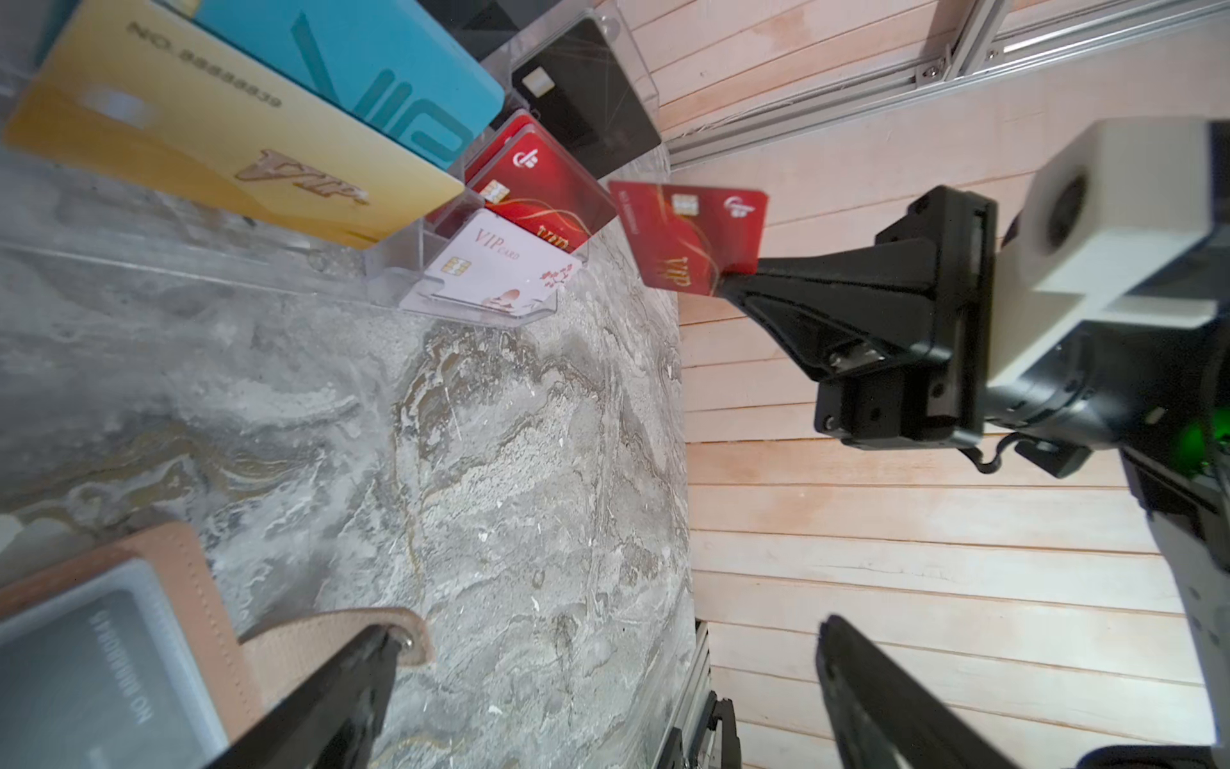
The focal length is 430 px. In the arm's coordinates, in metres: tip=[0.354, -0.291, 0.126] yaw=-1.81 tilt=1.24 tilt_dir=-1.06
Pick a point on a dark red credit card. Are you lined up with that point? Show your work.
Dark red credit card: at (692, 232)
Where the gripper would land if it went straight down: (281, 604)
Error right in the image ≈ 0.056 m
Error up in the image ≈ 0.124 m
Image right, in the arm's axes = (cos(yaw), sin(yaw)) = (cos(-1.81), sin(-1.81)) = (-0.237, -0.972)
Image up, in the arm's axes = (-sin(yaw), cos(yaw)) = (0.972, -0.237)
Move = error right · image right + error up · image up = 0.056 · (-0.237, -0.972) + 0.124 · (0.972, -0.237) = (0.107, -0.084) m
New position = tip + move = (0.354, -0.291) + (0.107, -0.084) = (0.461, -0.375) m
Distance to move = √(0.107² + (-0.084)²) = 0.136 m
Lined up (within 0.02 m)? 0.136 ≥ 0.02, so no
